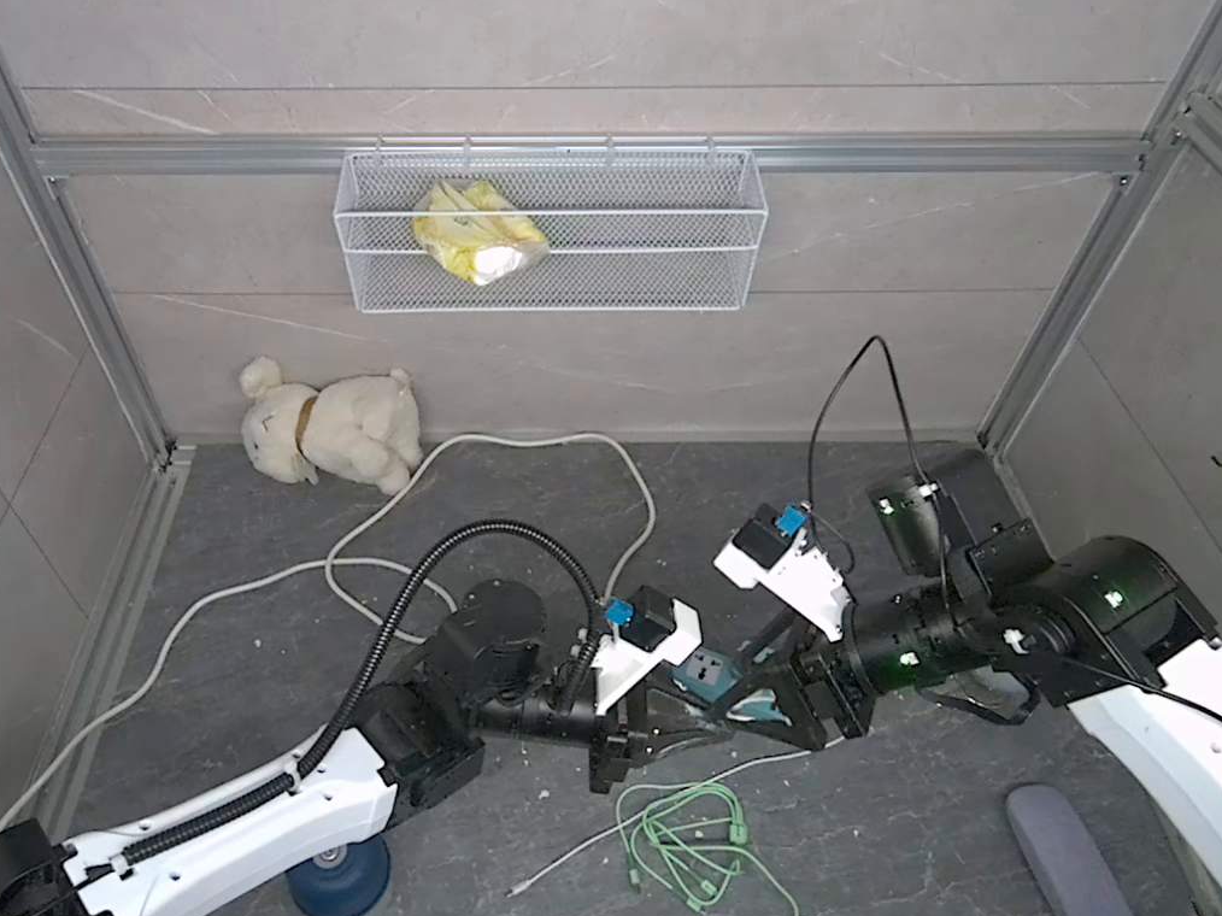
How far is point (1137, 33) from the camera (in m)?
0.864
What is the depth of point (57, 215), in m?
0.975
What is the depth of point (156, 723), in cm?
97.0
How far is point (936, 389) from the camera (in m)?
1.215
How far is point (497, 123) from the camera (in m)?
0.928
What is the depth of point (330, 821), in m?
0.518
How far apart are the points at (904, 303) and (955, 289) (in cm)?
6.2
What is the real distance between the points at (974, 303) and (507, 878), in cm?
88.7
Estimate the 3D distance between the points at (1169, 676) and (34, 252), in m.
1.099
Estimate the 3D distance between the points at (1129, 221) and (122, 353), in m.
1.212
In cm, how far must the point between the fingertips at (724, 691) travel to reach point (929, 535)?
19.2
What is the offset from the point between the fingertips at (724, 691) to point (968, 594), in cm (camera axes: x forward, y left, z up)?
-14.7, -10.3, 8.3
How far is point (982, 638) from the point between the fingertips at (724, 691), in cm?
19.8
